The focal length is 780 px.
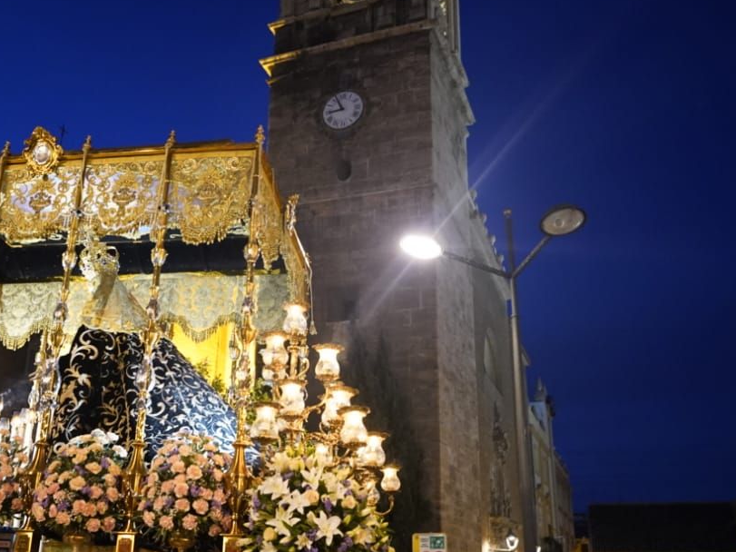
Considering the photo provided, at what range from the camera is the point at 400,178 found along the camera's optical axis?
19.8m

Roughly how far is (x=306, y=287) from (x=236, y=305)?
1108 millimetres

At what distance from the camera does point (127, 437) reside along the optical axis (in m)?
7.27

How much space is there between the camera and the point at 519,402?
10330 mm

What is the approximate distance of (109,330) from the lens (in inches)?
365

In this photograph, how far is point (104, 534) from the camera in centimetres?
576

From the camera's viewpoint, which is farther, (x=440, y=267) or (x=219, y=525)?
(x=440, y=267)

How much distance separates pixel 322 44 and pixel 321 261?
6419mm

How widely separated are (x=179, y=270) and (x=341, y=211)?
8.99 m

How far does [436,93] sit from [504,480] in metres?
12.6

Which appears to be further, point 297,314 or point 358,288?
point 358,288

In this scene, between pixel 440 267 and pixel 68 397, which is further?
pixel 440 267

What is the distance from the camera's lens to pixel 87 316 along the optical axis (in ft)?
34.9

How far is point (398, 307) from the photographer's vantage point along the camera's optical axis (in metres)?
18.7

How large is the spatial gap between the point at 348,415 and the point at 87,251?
473 centimetres

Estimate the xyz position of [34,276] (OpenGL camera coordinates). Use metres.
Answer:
(-4.76, -0.01, -10.74)

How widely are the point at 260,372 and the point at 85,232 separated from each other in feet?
19.3

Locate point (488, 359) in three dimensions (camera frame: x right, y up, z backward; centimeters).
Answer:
(383, -269, -2534)

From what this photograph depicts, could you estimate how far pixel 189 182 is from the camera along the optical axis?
751cm

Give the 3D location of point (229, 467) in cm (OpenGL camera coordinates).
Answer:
(-107, -147, -587)

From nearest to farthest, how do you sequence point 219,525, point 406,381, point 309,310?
point 219,525 < point 309,310 < point 406,381

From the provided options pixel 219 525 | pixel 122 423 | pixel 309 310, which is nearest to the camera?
pixel 219 525

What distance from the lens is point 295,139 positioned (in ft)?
69.0
